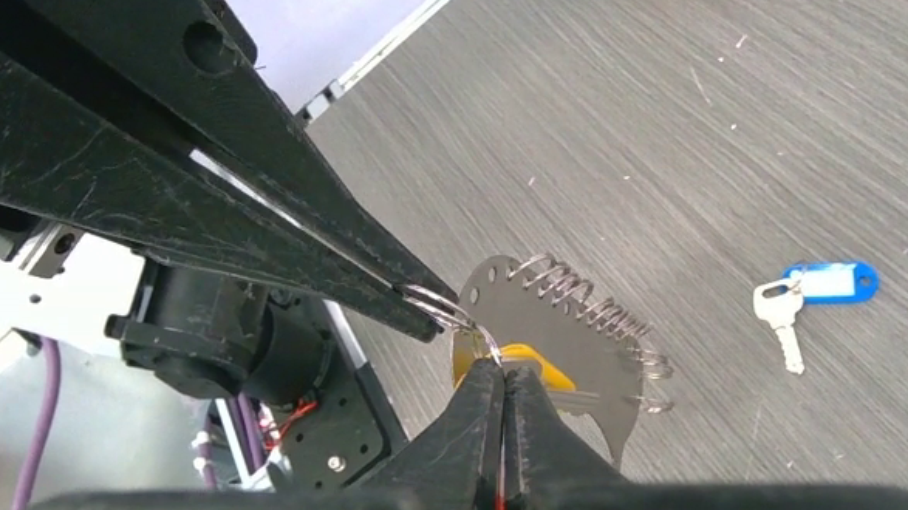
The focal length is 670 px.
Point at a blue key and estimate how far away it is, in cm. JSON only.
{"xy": [842, 283], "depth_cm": 35.2}
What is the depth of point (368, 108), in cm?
57.7
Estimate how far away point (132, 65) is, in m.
0.104
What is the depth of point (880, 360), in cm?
33.5
